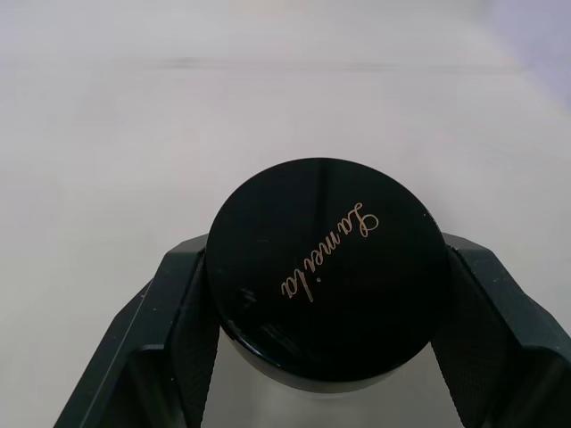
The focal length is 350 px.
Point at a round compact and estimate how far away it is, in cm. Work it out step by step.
Pixel: (327, 271)
Edge pixels: (261, 172), (391, 370)
Span in the image = √((391 - 261)² + (370 - 172)²) = 237 px
Real span ≈ 4.9 cm
Depth = focal length × real span / span in the image = 350 × 4.9 / 237 = 7.2 cm
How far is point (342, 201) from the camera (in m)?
0.078
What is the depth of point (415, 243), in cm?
7.4
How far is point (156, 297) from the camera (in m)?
0.063
